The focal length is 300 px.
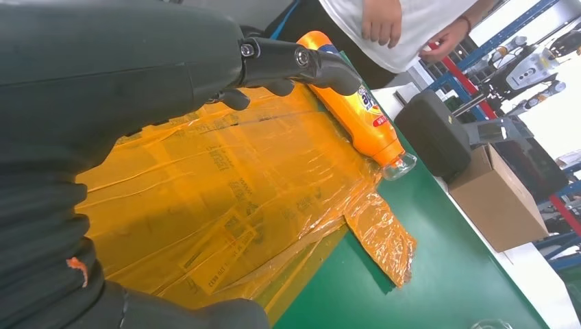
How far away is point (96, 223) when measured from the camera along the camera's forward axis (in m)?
0.20

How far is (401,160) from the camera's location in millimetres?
535

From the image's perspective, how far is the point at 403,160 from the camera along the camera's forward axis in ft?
1.76

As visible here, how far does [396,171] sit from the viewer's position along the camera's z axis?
538mm

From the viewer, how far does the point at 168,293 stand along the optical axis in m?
0.21
